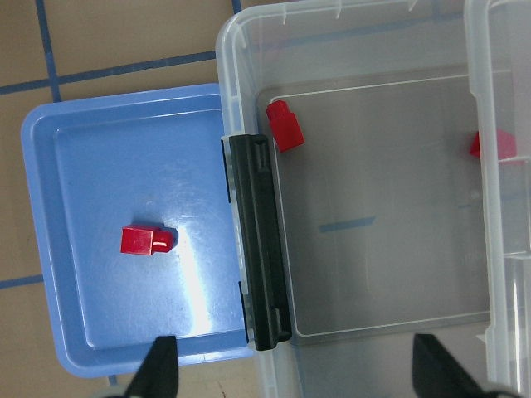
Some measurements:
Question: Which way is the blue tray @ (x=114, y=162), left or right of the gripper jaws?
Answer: left

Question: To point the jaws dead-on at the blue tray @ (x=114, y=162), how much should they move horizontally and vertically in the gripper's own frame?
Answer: 203 millimetres left, 71 millimetres up

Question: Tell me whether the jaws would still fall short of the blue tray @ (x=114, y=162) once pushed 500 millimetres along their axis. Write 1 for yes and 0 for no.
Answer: 0

